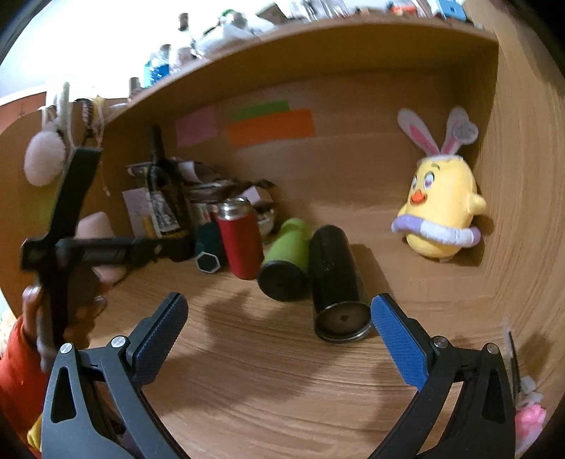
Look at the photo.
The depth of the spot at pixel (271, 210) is 48 cm.
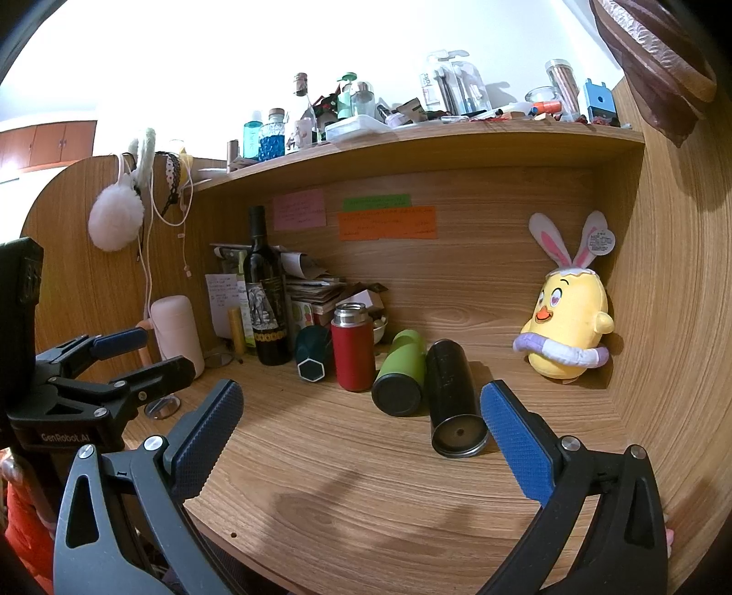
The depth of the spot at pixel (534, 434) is 7 cm.
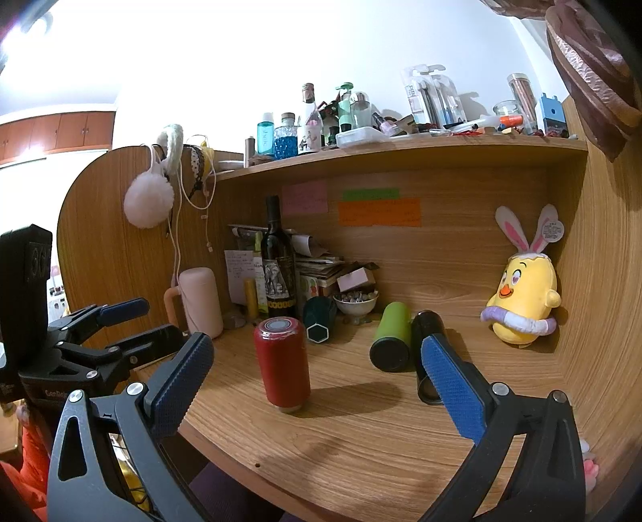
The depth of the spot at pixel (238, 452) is 23 cm.
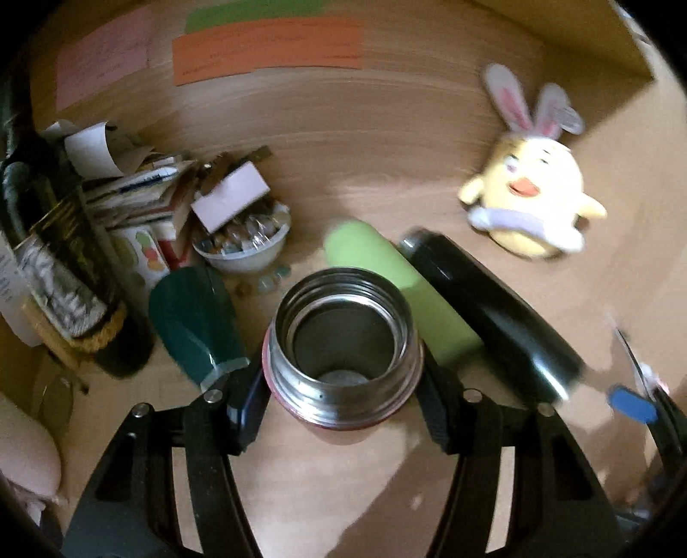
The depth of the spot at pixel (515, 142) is 27 cm.
